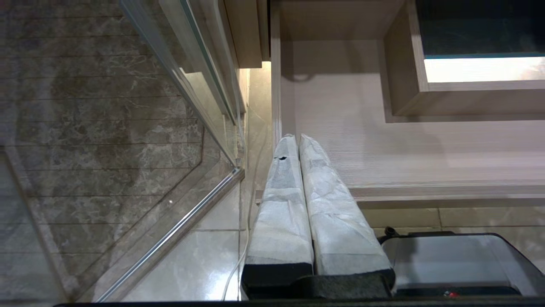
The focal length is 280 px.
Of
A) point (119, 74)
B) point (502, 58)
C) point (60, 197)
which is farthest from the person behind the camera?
point (119, 74)

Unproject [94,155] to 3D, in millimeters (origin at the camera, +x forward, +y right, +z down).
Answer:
(830, -531, -15)

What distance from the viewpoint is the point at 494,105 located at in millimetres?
557

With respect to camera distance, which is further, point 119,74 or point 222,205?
point 119,74

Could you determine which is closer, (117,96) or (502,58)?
(502,58)

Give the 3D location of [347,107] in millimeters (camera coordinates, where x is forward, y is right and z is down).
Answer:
(610, 164, -116)

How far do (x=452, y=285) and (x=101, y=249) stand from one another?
0.852m

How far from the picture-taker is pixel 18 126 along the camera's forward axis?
2.827 ft

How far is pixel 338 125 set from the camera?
1.969ft

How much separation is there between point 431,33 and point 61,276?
1154 mm

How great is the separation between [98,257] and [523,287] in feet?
3.235

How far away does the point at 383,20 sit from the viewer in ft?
1.912

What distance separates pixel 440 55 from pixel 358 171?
0.385m

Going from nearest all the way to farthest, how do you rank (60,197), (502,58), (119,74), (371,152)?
(371,152) → (502,58) → (60,197) → (119,74)

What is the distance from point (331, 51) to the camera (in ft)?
2.111

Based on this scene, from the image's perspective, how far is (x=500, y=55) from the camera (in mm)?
676

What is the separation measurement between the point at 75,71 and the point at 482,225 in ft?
4.389

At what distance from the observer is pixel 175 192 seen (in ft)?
2.639

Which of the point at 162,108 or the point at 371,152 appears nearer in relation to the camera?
the point at 371,152

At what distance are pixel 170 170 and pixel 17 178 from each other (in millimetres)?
442

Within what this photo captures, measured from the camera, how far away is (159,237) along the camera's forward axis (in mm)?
753

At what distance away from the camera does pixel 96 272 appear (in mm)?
758

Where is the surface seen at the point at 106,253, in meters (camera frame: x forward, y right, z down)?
(0.766, -0.457, 0.254)
